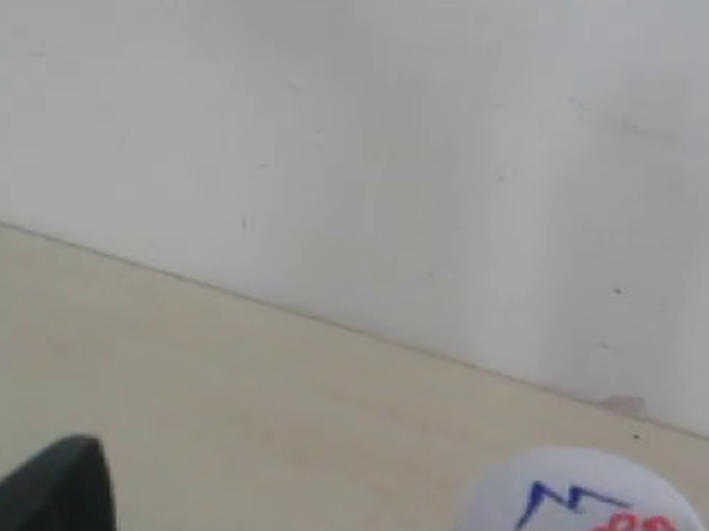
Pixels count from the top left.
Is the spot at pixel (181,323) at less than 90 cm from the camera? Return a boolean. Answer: true
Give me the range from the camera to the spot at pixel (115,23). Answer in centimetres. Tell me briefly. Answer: 58.5 cm or so.
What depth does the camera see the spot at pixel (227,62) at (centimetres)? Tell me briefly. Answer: I'd say 56.1 cm.
